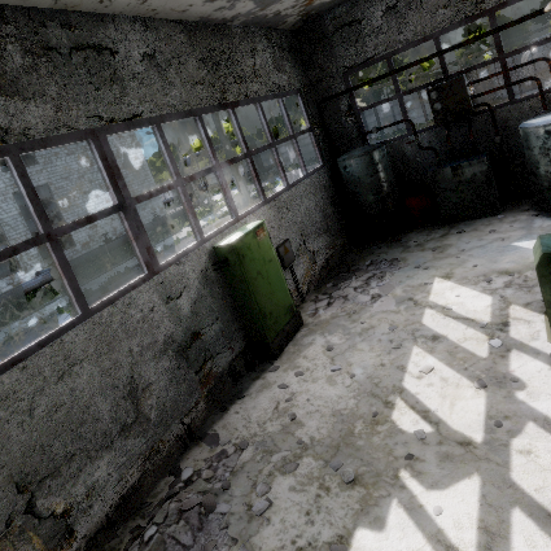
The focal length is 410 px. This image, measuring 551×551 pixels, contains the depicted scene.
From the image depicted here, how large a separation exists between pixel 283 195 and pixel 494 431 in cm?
680

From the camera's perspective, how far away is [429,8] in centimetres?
1082

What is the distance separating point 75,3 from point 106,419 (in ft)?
19.8

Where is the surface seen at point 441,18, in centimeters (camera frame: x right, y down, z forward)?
(438, -686, 1083)

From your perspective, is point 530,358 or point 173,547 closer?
point 173,547

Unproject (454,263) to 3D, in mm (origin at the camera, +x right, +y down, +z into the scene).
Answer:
(3918, -327, 9739)

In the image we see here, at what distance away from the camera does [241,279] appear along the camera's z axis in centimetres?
787

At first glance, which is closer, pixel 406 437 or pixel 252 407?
pixel 406 437

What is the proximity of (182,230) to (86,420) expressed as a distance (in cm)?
2642

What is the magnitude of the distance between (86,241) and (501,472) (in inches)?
1255

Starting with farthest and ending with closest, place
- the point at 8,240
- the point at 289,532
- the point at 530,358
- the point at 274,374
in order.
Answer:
the point at 8,240 > the point at 274,374 > the point at 530,358 > the point at 289,532

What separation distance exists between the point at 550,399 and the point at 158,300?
5.32 meters

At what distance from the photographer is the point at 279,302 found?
8744 mm

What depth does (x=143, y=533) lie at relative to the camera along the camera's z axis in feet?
17.1

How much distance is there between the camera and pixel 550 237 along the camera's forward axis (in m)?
6.29

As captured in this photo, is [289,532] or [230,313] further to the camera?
[230,313]

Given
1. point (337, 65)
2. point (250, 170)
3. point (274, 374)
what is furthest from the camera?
point (337, 65)

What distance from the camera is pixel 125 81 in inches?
253

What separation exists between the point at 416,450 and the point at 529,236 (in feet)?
21.6

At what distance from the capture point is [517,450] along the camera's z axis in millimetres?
4982

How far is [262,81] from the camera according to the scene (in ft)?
33.8

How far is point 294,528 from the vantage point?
4913mm

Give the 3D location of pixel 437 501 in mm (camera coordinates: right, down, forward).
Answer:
(1606, 2252, 4719)
